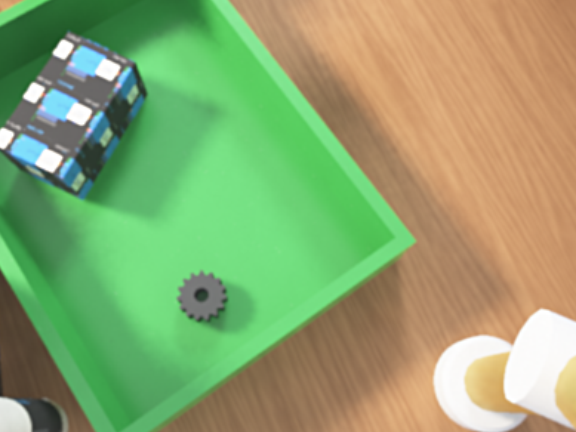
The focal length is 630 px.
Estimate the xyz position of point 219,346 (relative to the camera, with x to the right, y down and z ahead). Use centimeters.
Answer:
(-6.3, 12.0, 58.3)

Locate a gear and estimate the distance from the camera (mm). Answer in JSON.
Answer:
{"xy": [197, 287], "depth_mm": 575}

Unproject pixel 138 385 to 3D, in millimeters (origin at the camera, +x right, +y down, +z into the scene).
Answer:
(-135, 152, 571)

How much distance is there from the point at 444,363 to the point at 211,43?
1.309ft

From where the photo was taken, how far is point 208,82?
658 millimetres

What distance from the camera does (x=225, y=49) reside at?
2.177 feet

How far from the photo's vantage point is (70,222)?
610mm

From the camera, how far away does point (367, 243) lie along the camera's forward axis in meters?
0.616

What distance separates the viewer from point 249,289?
599 millimetres

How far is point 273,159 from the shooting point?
0.637 metres

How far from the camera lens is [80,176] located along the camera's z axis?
587 millimetres

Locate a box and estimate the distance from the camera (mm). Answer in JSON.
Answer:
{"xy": [73, 116], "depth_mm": 570}

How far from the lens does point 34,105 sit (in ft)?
1.874

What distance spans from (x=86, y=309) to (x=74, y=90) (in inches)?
8.00
